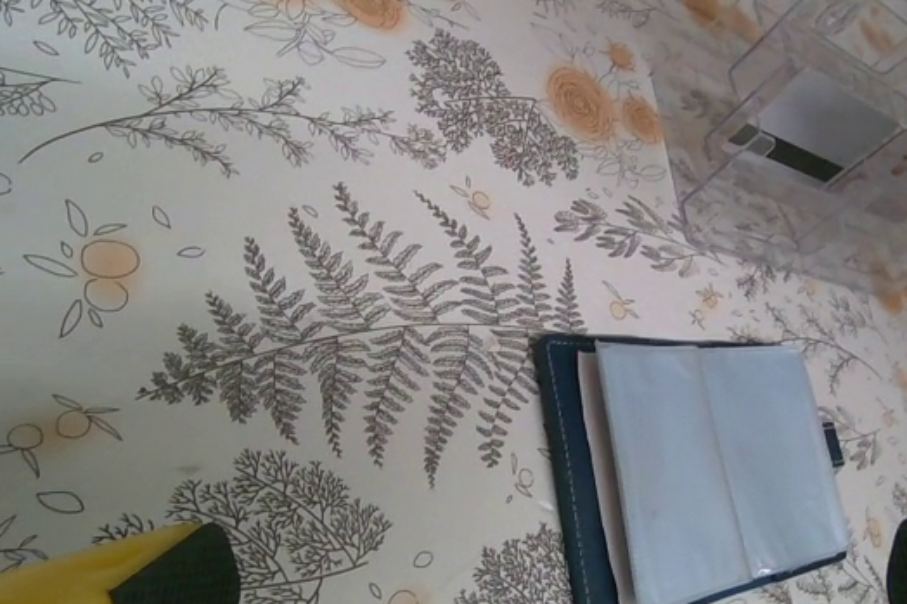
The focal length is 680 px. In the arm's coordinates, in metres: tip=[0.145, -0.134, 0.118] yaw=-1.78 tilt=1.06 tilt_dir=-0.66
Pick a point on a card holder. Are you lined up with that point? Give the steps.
Card holder: pixel (698, 478)
Spot straight below the gripper: (298, 592)
Gap right in the picture ≈ 0.142 m
Gap up in the picture ≈ 0.042 m
Picture right, in the arm's axes = (cos(yaw), sin(yaw)) = (cos(-1.78), sin(-1.78)) = (-0.208, -0.978)
Picture up, in the arm's axes = (-sin(yaw), cos(yaw)) = (0.978, -0.208)
Move = gap right * picture right + gap up * picture up = 0.142 * (-0.208, -0.978) + 0.042 * (0.978, -0.208) = (0.012, -0.148) m
Target = tip + move = (0.145, -0.134) + (0.012, -0.148) = (0.157, -0.282) m
Length of the move = sqrt(0.012^2 + (-0.148)^2) = 0.148 m
Lined up (within 0.02 m)? 0.148 >= 0.02, so no
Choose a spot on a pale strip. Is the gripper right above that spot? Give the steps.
Pale strip: pixel (601, 469)
Spot straight below the gripper: (298, 592)
Gap right in the picture ≈ 0.098 m
Gap up in the picture ≈ 0.041 m
Picture right, in the arm's axes = (cos(yaw), sin(yaw)) = (cos(-1.78), sin(-1.78)) = (-0.208, -0.978)
Picture up, in the arm's axes = (-sin(yaw), cos(yaw)) = (0.978, -0.208)
Move = gap right * picture right + gap up * picture up = 0.098 * (-0.208, -0.978) + 0.041 * (0.978, -0.208) = (0.020, -0.104) m
Target = tip + move = (0.145, -0.134) + (0.020, -0.104) = (0.165, -0.238) m
Length of the move = sqrt(0.020^2 + (-0.104)^2) = 0.106 m
Lined up (within 0.02 m)? 0.106 >= 0.02, so no
